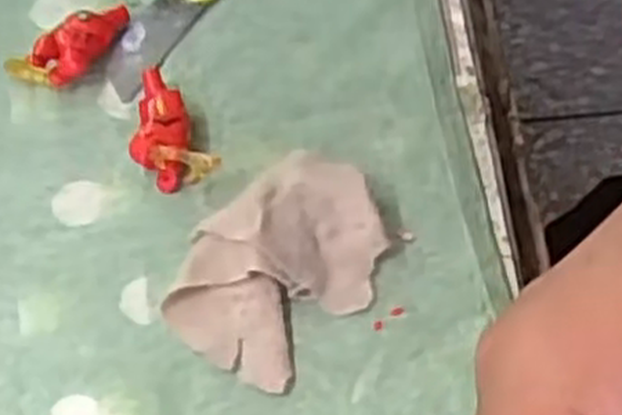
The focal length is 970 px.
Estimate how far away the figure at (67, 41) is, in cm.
34.2
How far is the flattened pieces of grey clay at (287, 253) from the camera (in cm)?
30.3
